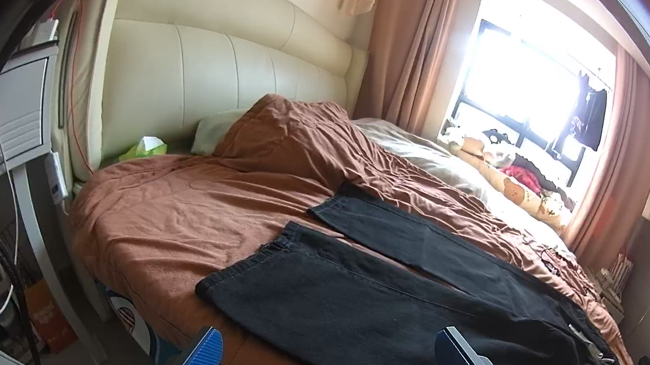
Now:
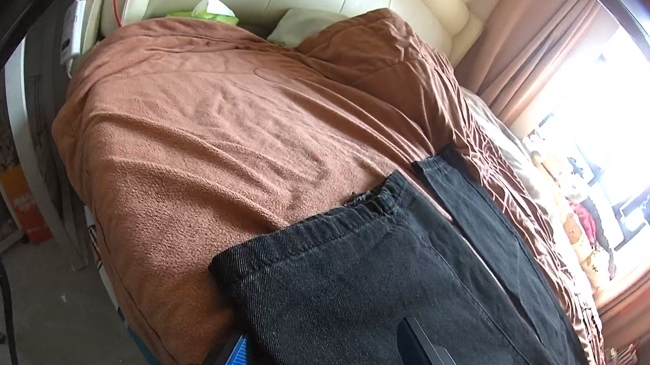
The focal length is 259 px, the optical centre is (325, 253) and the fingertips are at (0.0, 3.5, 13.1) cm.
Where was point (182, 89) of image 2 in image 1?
[152, 213]
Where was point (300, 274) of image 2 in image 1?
[232, 284]
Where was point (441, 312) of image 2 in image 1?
[327, 288]
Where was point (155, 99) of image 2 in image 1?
[140, 224]
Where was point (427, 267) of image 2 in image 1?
[311, 268]
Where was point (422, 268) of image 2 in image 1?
[307, 269]
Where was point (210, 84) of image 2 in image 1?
[166, 206]
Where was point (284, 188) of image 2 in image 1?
[222, 253]
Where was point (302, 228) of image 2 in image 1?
[231, 267]
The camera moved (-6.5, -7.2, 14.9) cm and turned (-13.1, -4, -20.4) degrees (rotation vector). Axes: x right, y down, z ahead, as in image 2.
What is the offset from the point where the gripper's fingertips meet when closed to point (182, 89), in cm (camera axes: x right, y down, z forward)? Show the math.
Same point in image 1: (152, 213)
Lens distortion: too large to triangulate
Depth ~ 18.3 cm
Right of the camera ~ -13.7 cm
Down from the camera ~ -15.8 cm
From the fingertips = (right, down, depth) - fingertips = (-13.7, -15.8, 18.3) - (0.0, 3.5, 13.1) = (-13.7, -19.3, 5.2) cm
Between the fingers? no
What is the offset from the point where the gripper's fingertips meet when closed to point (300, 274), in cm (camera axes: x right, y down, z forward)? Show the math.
Same point in image 1: (232, 284)
Lens distortion: small
With the camera's turn undone = (232, 284) rotated by (13.1, 4, 20.4) degrees = (256, 195)
Shift in y = 195 - 274 = -79 px
Pixels from centre = 195 - 253 = -58 px
Depth = (focal length * move down - pixels from centre * move ahead) / shift = (259 * (-7.2) - (-58) * 14.9) / (-79) = (-1864.8 - (-864.2)) / (-79) = -1000.6 / (-79) = 12.7 cm
Right of the camera = (x - centre x) * depth / focal length = (300 - 325) * 12.7 / 259 = -1.2 cm
Down from the camera = (y - centre y) * depth / focal length = (274 - 253) * 12.7 / 259 = 1.0 cm
From the fingertips = (right, down, depth) - fingertips = (-1.2, 1.0, 12.7) - (0.0, 3.5, 13.1) = (-1.2, -2.5, -0.4) cm
Between the fingers? no
